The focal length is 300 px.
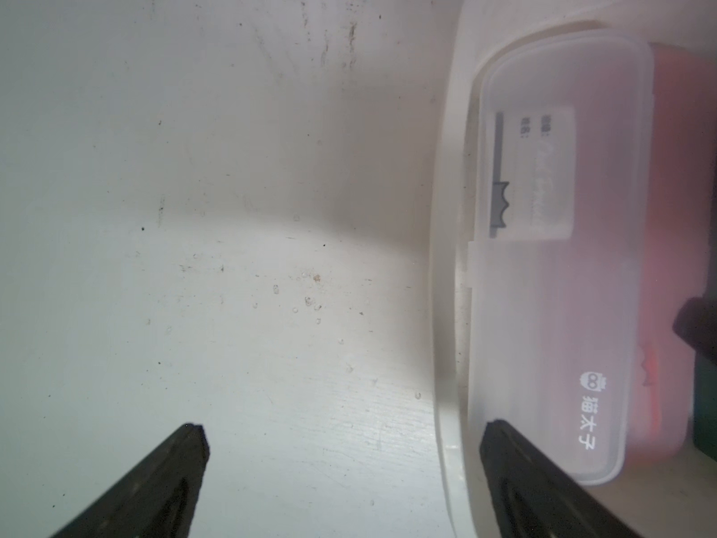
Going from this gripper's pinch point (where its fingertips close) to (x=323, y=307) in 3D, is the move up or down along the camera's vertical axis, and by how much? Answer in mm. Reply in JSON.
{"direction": "up", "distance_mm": 26}

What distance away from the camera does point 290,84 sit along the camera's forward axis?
0.184 m

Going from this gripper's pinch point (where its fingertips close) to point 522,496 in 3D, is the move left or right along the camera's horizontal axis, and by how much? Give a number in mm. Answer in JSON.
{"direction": "right", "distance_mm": 46}

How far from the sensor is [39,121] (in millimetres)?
184

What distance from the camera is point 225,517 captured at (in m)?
0.206

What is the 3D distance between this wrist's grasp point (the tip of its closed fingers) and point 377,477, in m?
0.137

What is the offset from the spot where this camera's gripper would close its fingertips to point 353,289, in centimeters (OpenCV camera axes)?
(0.0, -3.7, 9.8)

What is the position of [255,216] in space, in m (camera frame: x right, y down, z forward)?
(-0.066, -0.031, 0.189)

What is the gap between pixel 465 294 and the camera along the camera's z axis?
7.62 inches

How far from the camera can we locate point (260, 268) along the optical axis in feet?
0.630

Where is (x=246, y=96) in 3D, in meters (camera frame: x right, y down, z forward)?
(-0.070, -0.101, 0.184)

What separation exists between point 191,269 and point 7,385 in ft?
0.500

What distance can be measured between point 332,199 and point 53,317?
201 millimetres

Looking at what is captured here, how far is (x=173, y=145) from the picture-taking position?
186mm

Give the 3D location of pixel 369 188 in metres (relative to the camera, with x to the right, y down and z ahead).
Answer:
(0.007, -0.047, 0.189)

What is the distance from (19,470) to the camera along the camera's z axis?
202mm

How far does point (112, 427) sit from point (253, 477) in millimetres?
102

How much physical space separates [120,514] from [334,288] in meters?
0.141

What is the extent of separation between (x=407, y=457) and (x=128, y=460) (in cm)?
19.1

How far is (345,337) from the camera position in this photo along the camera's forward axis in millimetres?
196

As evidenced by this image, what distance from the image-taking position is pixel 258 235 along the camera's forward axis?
7.49 inches

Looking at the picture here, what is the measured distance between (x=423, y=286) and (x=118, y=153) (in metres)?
0.211
